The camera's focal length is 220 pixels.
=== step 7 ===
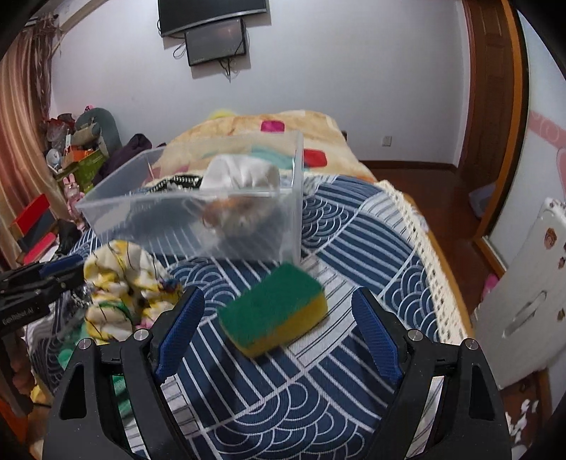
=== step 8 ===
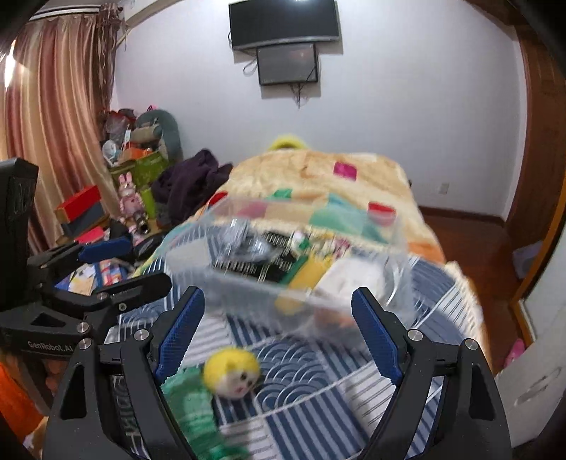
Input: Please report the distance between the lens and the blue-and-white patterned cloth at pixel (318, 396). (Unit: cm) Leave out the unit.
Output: 14.8
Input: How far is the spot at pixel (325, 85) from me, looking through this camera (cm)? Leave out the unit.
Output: 116.9
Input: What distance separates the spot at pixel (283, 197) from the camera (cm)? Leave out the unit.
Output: 60.6
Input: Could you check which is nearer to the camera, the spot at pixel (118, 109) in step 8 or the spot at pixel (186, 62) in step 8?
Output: spot at pixel (186, 62) in step 8
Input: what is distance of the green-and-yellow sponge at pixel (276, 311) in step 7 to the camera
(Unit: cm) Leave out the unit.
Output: 12.2
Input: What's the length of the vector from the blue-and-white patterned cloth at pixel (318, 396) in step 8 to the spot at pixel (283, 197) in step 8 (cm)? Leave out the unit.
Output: 51.9
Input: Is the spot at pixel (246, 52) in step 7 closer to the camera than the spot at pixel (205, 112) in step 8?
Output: Yes
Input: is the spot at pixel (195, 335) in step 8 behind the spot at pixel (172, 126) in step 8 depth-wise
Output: No
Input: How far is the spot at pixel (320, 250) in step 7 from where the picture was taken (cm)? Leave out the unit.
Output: 19.5
